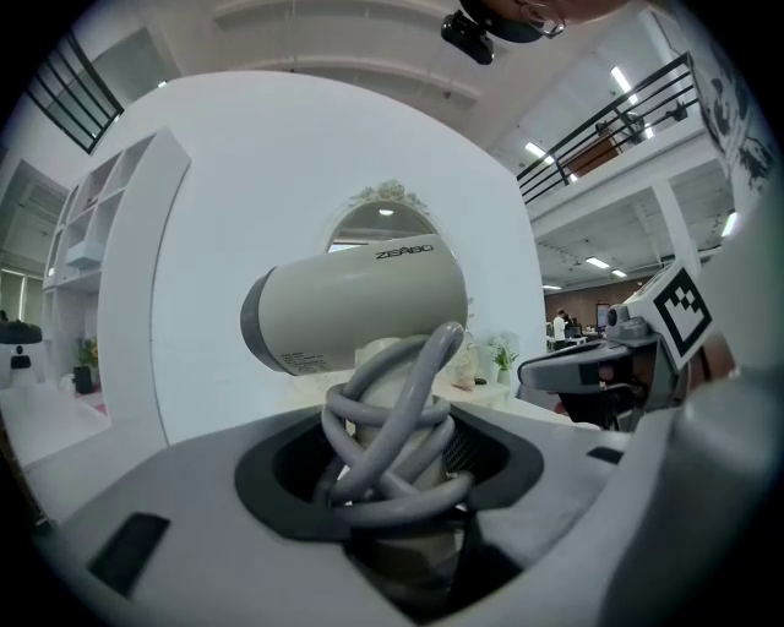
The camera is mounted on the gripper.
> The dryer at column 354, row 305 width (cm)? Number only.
5.7
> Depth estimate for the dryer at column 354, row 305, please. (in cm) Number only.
9.5
